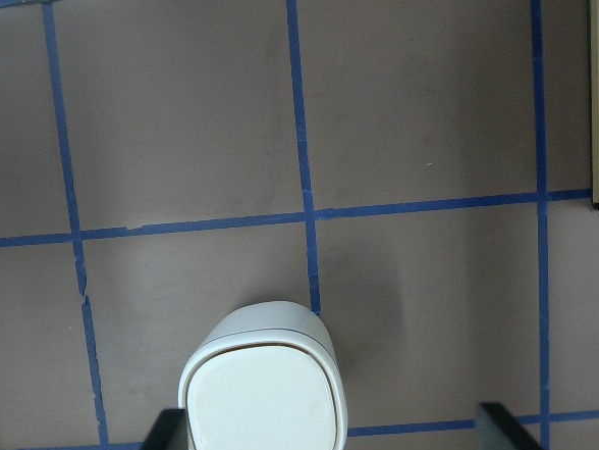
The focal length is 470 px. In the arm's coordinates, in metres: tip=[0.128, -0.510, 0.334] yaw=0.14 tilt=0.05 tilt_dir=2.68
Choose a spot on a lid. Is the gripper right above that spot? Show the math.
Lid: at (261, 405)
Going straight down, the gripper lands at: (318, 280)
Gap right in the image ≈ -0.046 m
Gap up in the image ≈ -0.078 m
Image right, in the arm's axes = (cos(yaw), sin(yaw)) = (cos(0.14), sin(0.14)) = (0.990, 0.140)
Image up, in the arm's axes = (-sin(yaw), cos(yaw)) = (-0.140, 0.990)
Move = gap right × image right + gap up × image up = -0.046 × (0.990, 0.140) + (-0.078) × (-0.140, 0.990) = (-0.035, -0.084) m
Target = tip + move = (0.128, -0.510) + (-0.035, -0.084) = (0.093, -0.594) m
Distance to move = √((-0.035)² + (-0.084)²) = 0.091 m
Lined up (within 0.02 m)? 0.091 ≥ 0.02, so no
